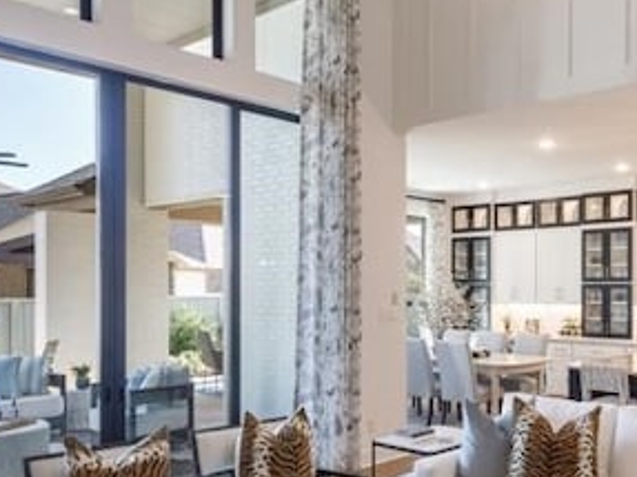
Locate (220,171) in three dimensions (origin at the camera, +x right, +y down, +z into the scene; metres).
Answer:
(-0.68, -0.47, 5.51)

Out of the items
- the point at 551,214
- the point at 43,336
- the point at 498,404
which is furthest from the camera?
the point at 551,214

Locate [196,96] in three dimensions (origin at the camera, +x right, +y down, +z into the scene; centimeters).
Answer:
(-82, -97, 535)

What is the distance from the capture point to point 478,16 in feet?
19.2

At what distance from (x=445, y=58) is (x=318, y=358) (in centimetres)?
273

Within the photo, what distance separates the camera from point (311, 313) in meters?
5.59

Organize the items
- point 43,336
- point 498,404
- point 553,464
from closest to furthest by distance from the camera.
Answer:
point 553,464 → point 43,336 → point 498,404

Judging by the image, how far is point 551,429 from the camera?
340 cm

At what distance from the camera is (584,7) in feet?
16.6

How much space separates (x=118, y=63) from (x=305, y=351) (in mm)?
2379

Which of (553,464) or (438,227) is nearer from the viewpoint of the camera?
(553,464)

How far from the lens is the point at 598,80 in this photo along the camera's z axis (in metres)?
4.95

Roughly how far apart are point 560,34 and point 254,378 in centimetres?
350

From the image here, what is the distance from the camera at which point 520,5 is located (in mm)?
5508

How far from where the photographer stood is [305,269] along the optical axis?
5.63m

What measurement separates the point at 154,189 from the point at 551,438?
3113mm

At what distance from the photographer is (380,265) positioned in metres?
6.19

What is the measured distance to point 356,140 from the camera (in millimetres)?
5970

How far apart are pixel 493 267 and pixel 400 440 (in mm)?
6210

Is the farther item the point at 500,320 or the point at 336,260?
the point at 500,320

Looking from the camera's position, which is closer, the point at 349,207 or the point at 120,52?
the point at 120,52

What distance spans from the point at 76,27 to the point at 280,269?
2180 millimetres

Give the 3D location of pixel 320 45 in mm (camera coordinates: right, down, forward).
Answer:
(62, -1491, 5838)
